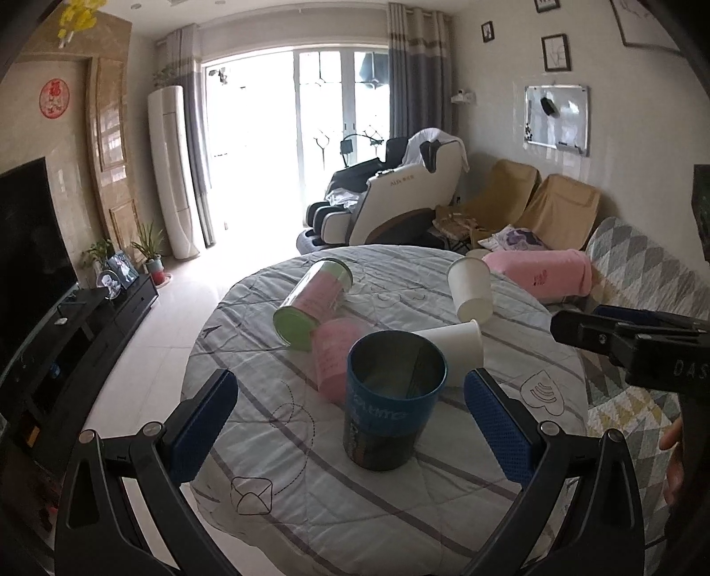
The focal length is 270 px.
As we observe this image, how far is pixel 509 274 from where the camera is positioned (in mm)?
848

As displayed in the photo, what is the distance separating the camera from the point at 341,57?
205.4cm

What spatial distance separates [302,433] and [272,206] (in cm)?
325.1

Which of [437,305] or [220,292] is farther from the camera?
[220,292]

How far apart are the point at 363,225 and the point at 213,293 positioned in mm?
1163

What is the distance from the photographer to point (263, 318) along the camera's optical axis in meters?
0.38

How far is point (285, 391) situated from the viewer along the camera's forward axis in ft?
0.90

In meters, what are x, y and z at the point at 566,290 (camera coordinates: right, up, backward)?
(0.938, 0.004, -0.901)

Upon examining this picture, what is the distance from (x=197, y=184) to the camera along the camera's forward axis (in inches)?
89.98

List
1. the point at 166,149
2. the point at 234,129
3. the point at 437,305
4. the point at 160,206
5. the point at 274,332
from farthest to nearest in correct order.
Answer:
the point at 234,129 → the point at 160,206 → the point at 166,149 → the point at 437,305 → the point at 274,332

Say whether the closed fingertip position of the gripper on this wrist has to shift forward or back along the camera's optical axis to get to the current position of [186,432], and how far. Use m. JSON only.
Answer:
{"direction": "back", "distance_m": 0.066}

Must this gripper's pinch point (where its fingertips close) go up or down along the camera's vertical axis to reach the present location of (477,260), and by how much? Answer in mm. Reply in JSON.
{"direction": "up", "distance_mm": 83}

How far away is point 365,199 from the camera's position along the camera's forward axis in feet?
5.51

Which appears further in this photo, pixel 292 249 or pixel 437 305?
pixel 292 249

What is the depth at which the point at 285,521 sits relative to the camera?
0.15 metres

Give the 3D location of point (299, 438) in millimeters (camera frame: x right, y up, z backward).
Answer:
(-45, -136, -224)

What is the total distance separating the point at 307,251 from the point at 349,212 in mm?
443

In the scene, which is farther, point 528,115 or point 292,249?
point 292,249

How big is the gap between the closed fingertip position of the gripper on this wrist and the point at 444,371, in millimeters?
70

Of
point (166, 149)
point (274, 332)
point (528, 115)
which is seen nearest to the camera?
point (274, 332)

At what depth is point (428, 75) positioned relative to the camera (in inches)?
78.75

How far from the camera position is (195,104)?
6.114 feet

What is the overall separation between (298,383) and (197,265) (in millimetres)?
2354

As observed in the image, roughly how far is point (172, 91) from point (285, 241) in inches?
74.75

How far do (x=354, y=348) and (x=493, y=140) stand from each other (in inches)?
95.57

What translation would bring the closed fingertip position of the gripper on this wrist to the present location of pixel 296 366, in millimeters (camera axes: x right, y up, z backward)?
(-61, -52, -176)

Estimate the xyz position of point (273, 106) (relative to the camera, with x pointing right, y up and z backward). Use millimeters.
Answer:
(-849, 2083, -2473)
